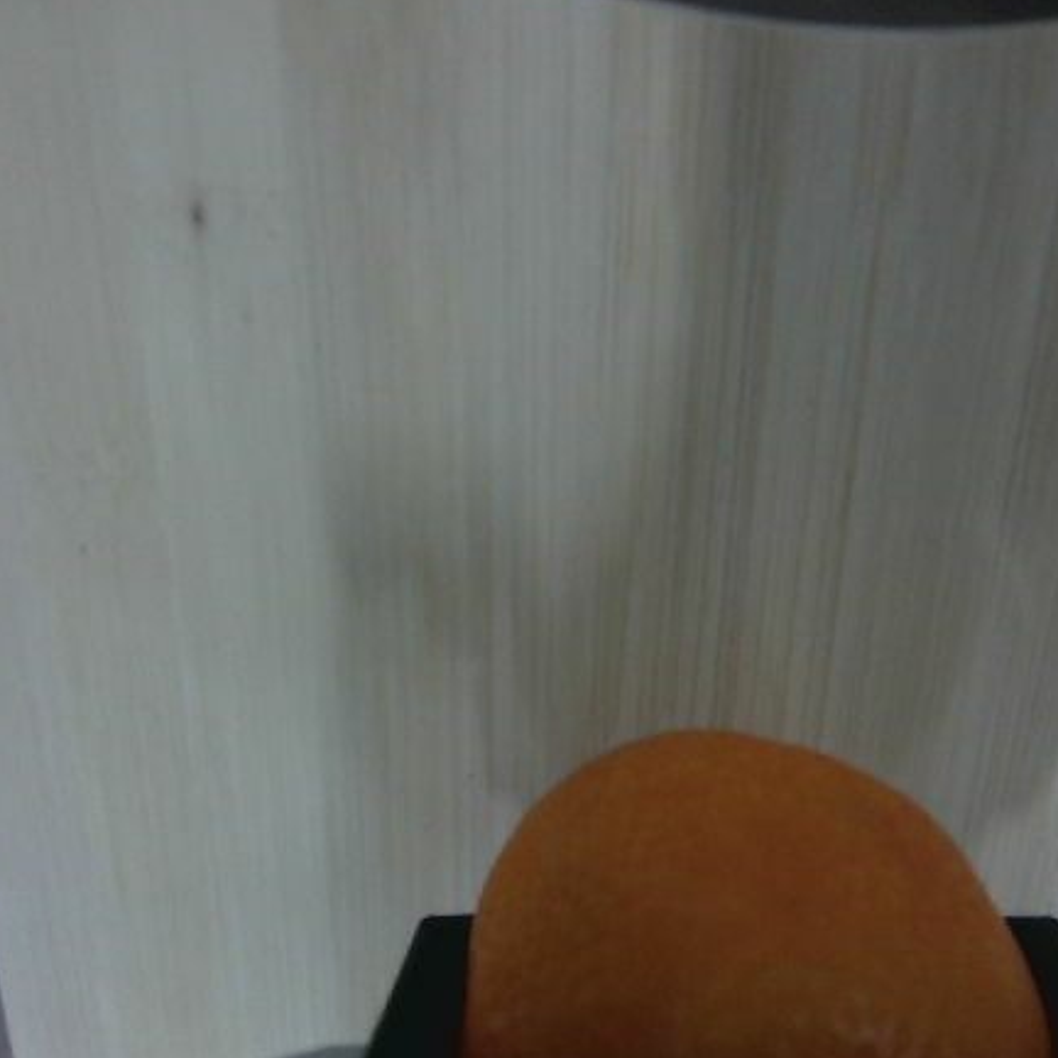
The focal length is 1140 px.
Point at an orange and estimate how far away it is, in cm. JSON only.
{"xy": [733, 944], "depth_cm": 11.2}
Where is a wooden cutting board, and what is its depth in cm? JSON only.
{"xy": [429, 385], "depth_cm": 15.0}
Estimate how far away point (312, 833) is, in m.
0.173
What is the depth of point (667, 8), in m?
0.136
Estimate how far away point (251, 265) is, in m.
0.143
